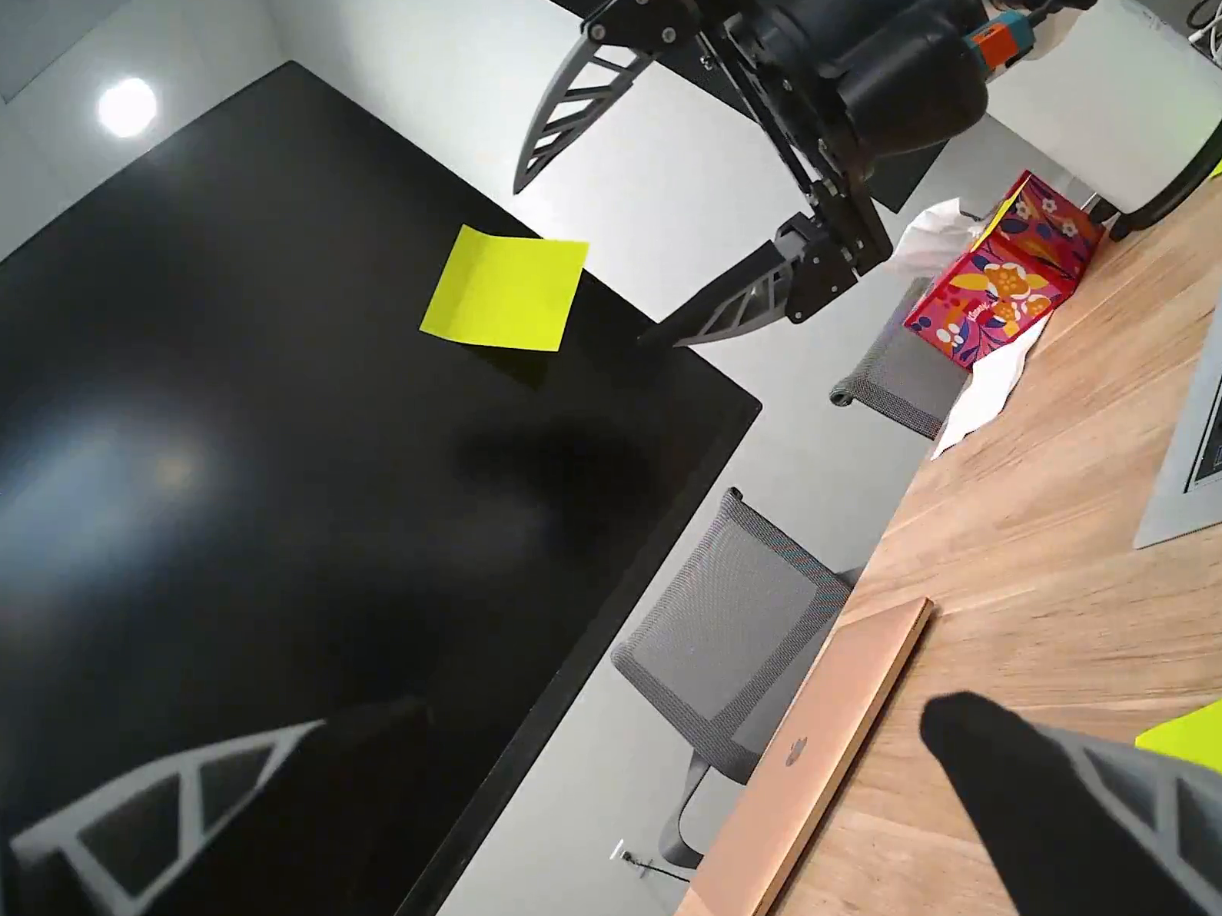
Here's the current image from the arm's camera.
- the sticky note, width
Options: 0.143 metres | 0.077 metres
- 0.077 metres
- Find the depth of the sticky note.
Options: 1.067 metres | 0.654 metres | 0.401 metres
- 0.401 metres
